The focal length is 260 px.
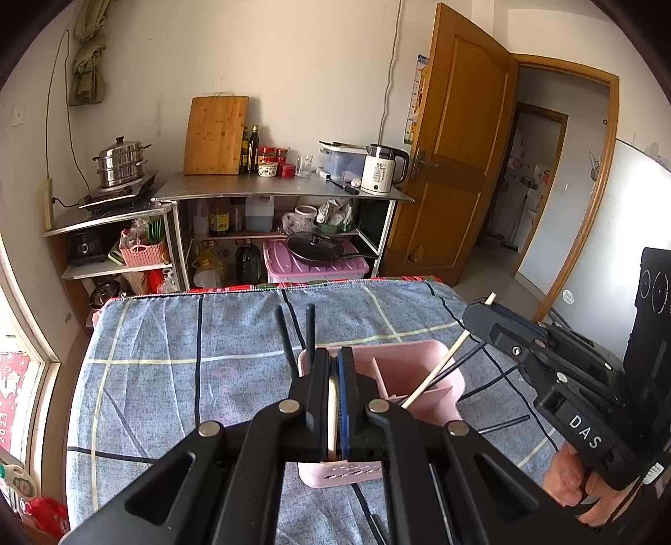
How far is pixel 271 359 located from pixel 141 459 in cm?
23.6

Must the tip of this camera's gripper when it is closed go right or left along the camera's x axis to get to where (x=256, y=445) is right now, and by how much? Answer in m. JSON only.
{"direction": "left", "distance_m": 0.021}

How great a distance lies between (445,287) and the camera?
57.9 centimetres

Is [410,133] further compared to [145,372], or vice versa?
[410,133]

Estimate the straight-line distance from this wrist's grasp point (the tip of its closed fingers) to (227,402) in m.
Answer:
0.230

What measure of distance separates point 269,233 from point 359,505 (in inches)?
52.88

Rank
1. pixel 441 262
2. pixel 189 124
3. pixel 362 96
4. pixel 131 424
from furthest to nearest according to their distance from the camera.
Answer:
1. pixel 441 262
2. pixel 362 96
3. pixel 189 124
4. pixel 131 424

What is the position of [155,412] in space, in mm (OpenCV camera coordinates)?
(-224, 158, 244)

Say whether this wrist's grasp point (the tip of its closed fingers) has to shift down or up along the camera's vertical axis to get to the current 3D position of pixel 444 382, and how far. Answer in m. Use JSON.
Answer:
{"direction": "down", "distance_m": 0.057}

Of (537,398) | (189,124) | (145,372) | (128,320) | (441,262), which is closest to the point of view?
(537,398)

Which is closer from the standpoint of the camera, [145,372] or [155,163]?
[145,372]

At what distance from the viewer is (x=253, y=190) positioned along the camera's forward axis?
971 millimetres

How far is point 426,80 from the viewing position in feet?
3.044

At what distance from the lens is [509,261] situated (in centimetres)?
278.8

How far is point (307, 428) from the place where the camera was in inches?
2.89

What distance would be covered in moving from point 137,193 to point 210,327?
80.4 centimetres

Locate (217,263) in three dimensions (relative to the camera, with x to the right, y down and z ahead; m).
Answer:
(-0.637, -0.141, 1.334)

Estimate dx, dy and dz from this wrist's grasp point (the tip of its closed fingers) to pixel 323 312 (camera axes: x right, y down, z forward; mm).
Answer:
(-15, 7, 321)

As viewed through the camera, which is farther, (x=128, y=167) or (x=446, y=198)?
(x=446, y=198)

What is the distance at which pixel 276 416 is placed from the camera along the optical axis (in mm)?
74

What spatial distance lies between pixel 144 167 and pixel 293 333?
4.400 feet

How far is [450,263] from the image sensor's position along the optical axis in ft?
5.786

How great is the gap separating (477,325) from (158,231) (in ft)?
3.797

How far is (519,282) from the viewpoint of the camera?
233.8cm

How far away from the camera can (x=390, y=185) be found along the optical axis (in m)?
1.115

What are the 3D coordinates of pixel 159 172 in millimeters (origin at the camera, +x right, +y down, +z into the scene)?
(-934, -628, 1064)

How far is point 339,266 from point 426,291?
0.783 m
